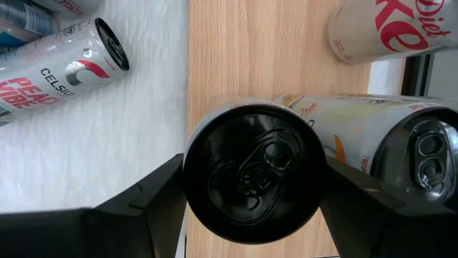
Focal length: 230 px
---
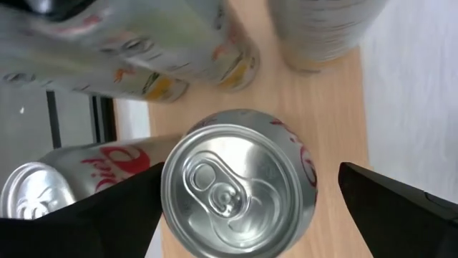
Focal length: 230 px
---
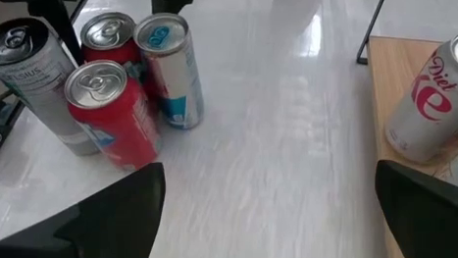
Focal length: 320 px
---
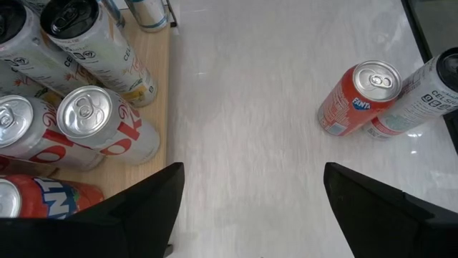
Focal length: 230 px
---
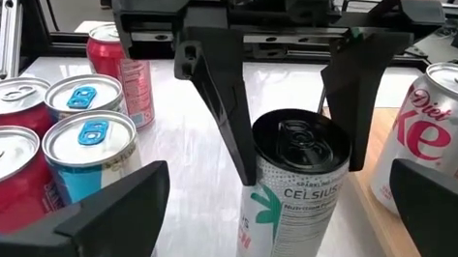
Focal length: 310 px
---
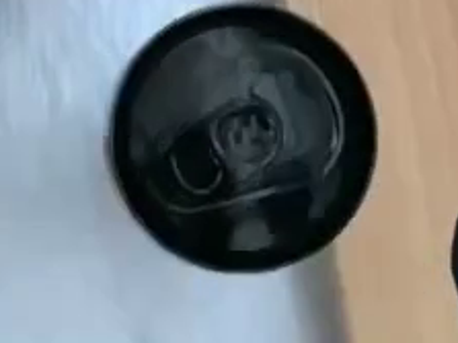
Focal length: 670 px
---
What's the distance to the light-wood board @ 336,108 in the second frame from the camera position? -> Estimated at 7.3 in.
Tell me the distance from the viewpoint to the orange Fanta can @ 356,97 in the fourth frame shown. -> Its depth is about 10.5 in.
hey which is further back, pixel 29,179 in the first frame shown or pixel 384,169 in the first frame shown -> Pixel 29,179 in the first frame shown, by depth.
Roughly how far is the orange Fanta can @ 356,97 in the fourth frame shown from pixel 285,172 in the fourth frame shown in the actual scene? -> It comes to 6.0 in.
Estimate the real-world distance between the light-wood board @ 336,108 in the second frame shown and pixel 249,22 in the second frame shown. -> About 4.1 in.
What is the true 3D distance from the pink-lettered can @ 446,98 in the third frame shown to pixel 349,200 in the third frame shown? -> The distance is about 6.0 in.
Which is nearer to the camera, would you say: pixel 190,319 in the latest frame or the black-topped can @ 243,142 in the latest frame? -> Going with the black-topped can @ 243,142 in the latest frame.
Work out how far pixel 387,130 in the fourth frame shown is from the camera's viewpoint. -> 12.7 in from the camera.
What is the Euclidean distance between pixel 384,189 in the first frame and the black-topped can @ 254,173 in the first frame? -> About 1.7 in apart.
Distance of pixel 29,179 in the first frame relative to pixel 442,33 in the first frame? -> Somewhere around 15.9 in.
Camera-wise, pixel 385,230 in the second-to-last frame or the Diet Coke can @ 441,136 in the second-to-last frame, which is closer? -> The Diet Coke can @ 441,136 in the second-to-last frame is nearer the lens.
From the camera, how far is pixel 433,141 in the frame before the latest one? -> 8.3 in, roughly.
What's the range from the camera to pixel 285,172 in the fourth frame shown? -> I'd say 14.1 in.
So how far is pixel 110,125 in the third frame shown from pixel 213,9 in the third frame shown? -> About 12.3 in, straight-line.
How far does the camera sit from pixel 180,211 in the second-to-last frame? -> That's 12.6 in.
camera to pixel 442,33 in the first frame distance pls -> I'd estimate 5.4 in.
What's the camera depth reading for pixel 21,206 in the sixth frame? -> Depth: 11.0 in.
